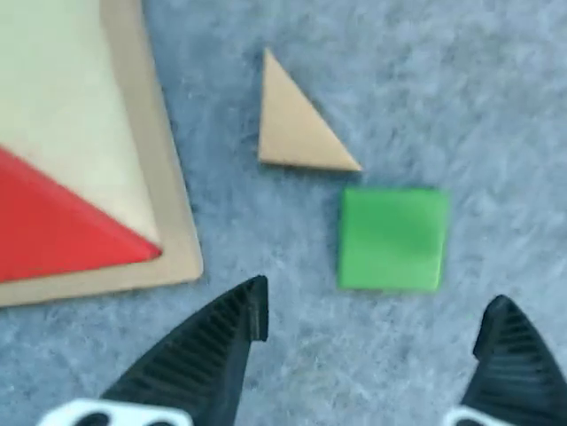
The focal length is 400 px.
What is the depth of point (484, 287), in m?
0.149
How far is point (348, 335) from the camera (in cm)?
15.7
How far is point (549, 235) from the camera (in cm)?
14.2
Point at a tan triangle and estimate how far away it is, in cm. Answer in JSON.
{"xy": [297, 133], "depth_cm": 12.7}
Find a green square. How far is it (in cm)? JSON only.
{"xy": [392, 238], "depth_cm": 13.4}
